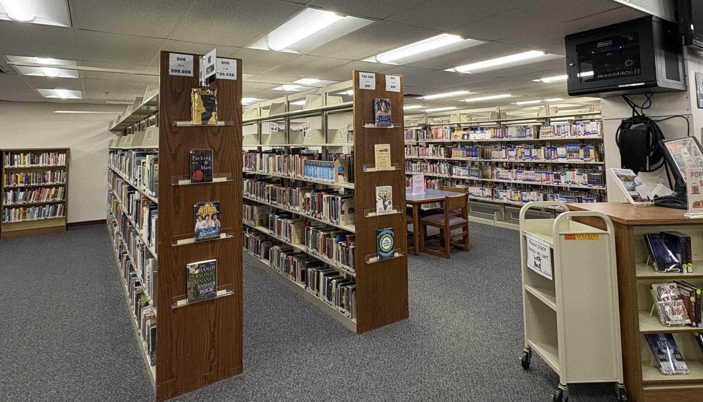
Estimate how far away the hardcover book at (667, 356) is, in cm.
203.1
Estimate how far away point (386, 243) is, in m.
3.125
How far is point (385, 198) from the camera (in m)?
3.105
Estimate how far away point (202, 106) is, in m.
2.236
